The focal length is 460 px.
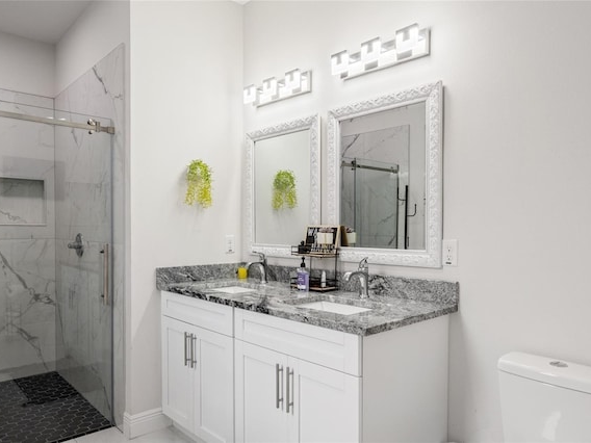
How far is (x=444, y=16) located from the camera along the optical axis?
6.90ft

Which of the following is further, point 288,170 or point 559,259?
point 288,170

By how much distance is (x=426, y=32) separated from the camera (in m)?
2.14

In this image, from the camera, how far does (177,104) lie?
2.86 m

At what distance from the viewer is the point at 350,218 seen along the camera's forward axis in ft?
8.19

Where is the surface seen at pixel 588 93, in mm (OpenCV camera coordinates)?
(1066, -468, 1673)

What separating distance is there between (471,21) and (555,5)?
0.34 meters

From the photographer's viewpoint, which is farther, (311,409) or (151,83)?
(151,83)

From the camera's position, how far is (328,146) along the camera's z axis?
2.59 m

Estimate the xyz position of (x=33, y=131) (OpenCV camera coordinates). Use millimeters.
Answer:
(-1465, -504, 2618)

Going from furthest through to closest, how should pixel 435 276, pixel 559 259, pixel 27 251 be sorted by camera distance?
pixel 27 251, pixel 435 276, pixel 559 259

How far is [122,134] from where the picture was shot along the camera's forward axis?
2.74m

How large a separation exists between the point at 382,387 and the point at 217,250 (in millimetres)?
1633

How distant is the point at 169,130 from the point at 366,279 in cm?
150

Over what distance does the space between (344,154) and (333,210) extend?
0.31 meters

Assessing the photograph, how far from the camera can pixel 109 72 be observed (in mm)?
2889

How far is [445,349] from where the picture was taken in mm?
2056

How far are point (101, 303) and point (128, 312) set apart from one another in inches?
11.1

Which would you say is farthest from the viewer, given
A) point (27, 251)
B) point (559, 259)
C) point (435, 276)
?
point (27, 251)

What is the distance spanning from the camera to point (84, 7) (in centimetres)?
321

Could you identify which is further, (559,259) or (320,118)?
(320,118)

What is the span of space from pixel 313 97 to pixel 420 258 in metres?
1.16

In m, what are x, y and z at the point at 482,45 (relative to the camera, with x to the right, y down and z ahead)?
(0.80, -0.75, 1.97)
